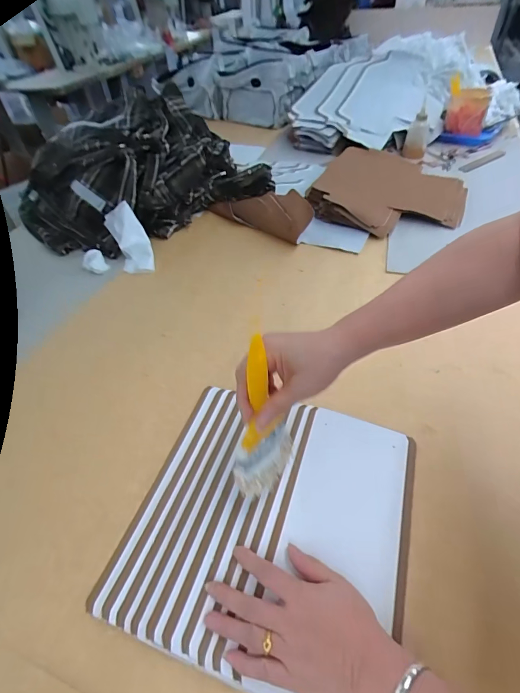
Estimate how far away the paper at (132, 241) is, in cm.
76.7
